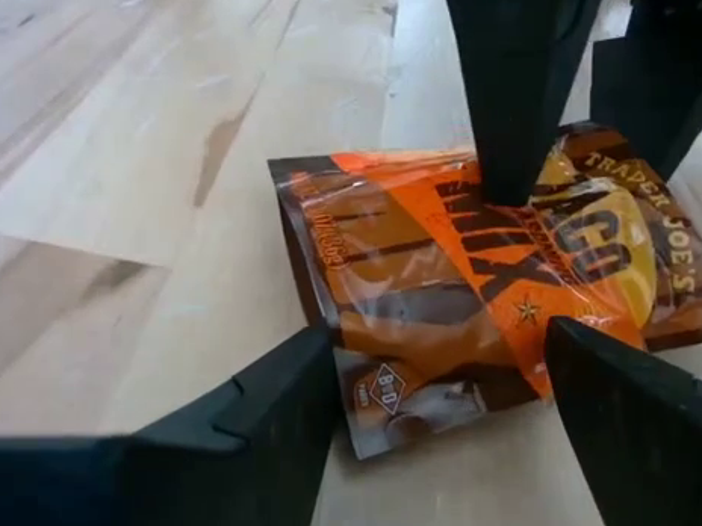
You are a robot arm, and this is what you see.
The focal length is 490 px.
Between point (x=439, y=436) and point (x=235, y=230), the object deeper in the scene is point (x=235, y=230).
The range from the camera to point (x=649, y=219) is 10.8 centimeters.
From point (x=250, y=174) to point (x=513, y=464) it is 9.4 centimeters.
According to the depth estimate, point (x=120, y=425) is 8.9 centimeters from the camera.
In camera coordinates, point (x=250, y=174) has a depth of 13.3 centimeters.
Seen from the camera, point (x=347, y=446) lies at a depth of 9.0 centimeters.
